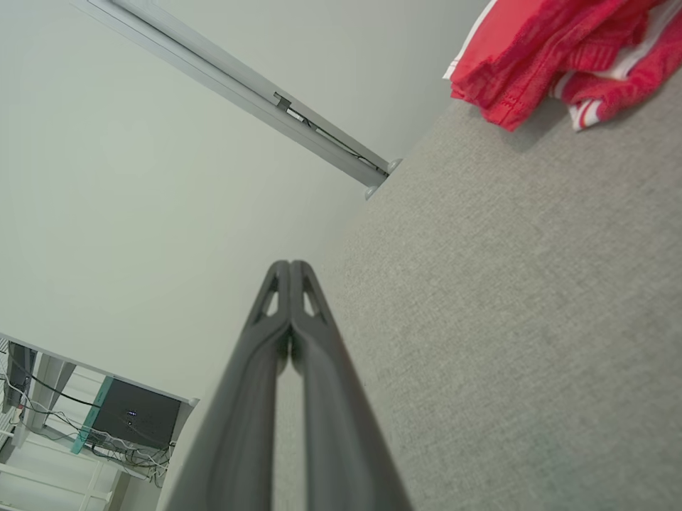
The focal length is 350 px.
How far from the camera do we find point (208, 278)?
850 mm

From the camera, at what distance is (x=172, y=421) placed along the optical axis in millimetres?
2144

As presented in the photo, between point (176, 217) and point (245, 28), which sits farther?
point (176, 217)

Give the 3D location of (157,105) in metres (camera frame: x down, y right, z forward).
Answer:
(-0.276, -0.334, 0.592)

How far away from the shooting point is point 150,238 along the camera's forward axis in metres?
0.76

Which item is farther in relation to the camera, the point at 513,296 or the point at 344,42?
the point at 344,42

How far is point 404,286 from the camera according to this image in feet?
0.89

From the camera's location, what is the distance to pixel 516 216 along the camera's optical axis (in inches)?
8.64

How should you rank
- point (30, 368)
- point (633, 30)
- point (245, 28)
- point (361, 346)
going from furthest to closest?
point (30, 368) > point (245, 28) > point (361, 346) > point (633, 30)

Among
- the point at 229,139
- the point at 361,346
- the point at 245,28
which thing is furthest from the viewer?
the point at 229,139

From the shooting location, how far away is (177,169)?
2.194ft

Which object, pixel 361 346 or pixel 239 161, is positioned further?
pixel 239 161

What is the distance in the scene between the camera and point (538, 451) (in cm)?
15.5

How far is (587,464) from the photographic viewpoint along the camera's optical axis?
0.458 feet

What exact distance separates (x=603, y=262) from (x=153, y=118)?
0.69m

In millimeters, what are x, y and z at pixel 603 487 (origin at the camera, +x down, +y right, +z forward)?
(84, 94, 133)

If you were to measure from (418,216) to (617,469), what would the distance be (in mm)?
208

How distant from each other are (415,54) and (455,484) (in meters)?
0.62

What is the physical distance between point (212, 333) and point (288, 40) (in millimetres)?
776

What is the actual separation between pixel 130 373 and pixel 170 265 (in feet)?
1.72

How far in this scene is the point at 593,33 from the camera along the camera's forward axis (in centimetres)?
18.8

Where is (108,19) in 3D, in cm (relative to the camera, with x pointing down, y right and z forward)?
(-38.7, -37.6, 50.5)

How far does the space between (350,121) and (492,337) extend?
546 millimetres
